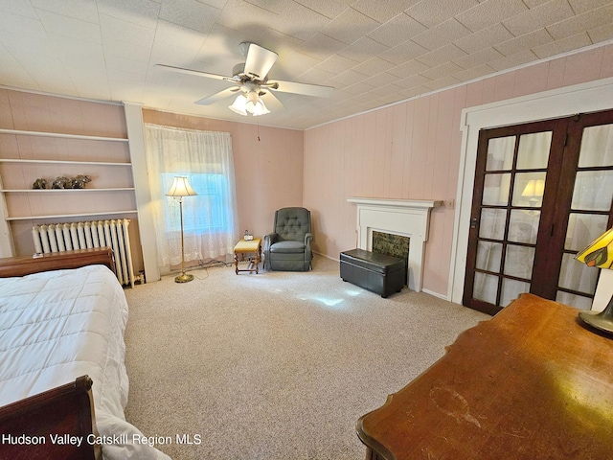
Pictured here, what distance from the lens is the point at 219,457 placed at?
135cm

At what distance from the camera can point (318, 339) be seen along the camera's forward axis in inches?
92.5

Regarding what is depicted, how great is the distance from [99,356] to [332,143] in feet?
13.6

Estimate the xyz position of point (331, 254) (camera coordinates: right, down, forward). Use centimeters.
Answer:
(48, 46, 488)

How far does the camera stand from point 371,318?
8.93 feet

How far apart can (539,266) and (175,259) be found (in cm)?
456

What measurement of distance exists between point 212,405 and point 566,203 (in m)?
3.23

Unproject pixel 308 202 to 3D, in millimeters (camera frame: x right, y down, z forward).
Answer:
(49, -554, 5246)

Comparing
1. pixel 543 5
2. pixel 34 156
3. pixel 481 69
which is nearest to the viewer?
pixel 543 5

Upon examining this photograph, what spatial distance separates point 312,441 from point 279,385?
0.46 meters

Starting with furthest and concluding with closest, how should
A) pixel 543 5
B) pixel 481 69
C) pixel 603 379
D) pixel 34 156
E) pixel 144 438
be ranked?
pixel 34 156
pixel 481 69
pixel 543 5
pixel 144 438
pixel 603 379

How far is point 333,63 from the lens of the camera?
231 centimetres

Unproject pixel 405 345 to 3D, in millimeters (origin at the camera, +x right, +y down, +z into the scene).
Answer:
(871, 1014, 2270)

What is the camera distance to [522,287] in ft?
8.48

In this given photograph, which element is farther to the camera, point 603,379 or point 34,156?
point 34,156

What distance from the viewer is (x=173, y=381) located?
186 cm

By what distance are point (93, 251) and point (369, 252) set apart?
3362 millimetres

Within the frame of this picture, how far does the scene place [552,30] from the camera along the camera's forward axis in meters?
1.83

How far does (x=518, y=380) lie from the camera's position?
0.86 metres

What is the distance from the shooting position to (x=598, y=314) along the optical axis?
119 centimetres

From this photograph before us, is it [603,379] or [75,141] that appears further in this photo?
[75,141]

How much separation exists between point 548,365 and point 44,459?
1.68 metres

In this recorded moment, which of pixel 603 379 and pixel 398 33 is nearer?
pixel 603 379
